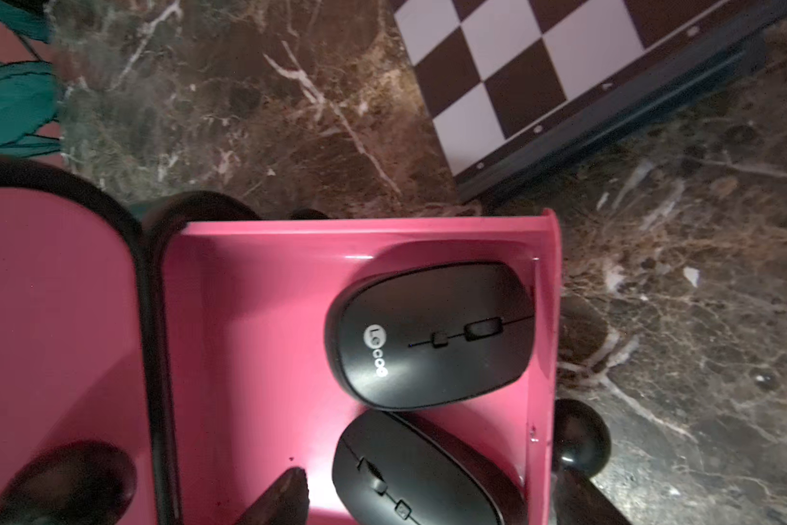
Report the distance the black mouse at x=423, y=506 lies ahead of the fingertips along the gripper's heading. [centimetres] 2.7 cm.
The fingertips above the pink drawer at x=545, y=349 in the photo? No.
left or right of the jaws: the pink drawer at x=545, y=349 Right.
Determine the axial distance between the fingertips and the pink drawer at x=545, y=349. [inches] 1.7 in.
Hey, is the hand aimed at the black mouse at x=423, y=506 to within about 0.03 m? No.
